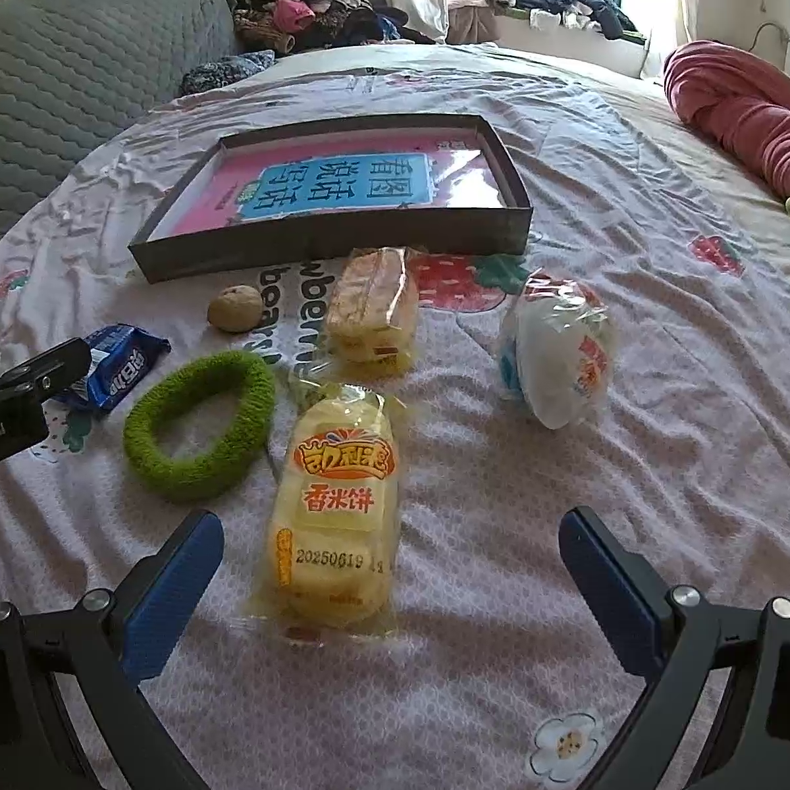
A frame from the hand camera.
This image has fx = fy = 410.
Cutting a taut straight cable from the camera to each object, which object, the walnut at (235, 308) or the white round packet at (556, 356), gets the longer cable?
the walnut
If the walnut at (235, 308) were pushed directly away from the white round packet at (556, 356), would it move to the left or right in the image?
left
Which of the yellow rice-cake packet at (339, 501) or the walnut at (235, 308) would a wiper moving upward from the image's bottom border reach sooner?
the yellow rice-cake packet
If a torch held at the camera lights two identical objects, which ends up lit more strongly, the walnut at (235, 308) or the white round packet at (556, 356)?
the white round packet
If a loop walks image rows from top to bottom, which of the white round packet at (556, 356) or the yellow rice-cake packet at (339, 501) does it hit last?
the yellow rice-cake packet
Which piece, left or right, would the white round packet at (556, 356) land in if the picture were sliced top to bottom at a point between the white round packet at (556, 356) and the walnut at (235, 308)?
right
